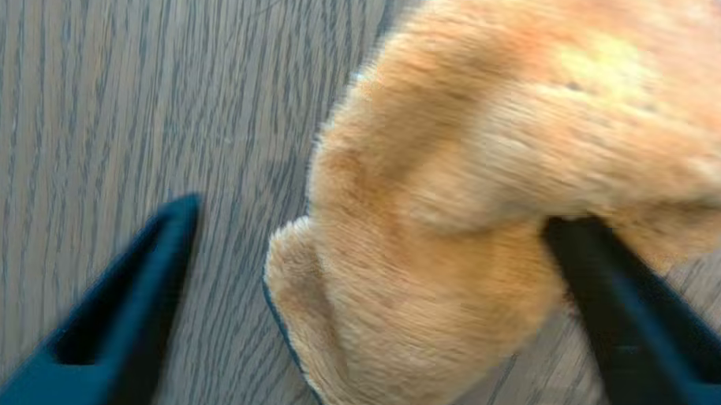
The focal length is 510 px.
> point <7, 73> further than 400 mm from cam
no
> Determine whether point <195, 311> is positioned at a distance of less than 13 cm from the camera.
no
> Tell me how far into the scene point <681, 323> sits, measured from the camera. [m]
I'd say 0.084 m.
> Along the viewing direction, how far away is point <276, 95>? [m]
0.161 m from the camera.
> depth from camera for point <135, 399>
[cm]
Depth: 7.4 cm.
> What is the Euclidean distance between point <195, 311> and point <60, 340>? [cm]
approx 11.4 cm
